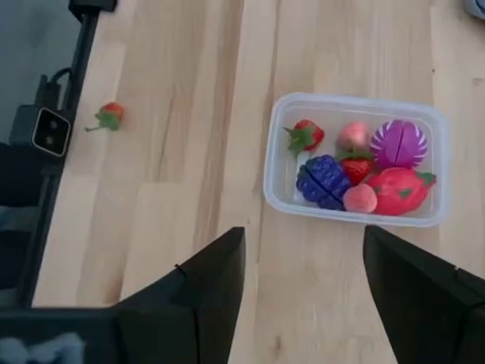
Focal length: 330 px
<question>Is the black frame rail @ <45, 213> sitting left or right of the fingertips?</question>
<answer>Left</answer>
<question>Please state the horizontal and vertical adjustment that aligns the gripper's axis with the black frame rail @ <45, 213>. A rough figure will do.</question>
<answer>Left by 26 cm / down by 10 cm</answer>
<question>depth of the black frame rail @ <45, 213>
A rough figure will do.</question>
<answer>Approximately 36 cm</answer>
